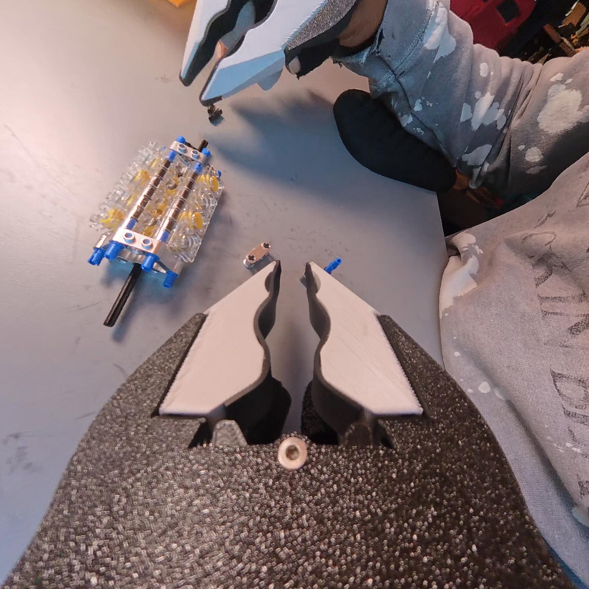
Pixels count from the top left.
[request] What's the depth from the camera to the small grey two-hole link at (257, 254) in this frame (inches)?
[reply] 6.8 inches.
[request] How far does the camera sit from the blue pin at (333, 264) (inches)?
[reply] 7.3 inches.
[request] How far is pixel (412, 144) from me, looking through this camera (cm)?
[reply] 30.5 centimetres.
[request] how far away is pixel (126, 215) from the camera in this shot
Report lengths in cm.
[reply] 13.0 centimetres.
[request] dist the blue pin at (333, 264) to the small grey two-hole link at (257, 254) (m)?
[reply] 0.055 metres.
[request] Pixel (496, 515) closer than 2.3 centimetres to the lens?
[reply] Nope.
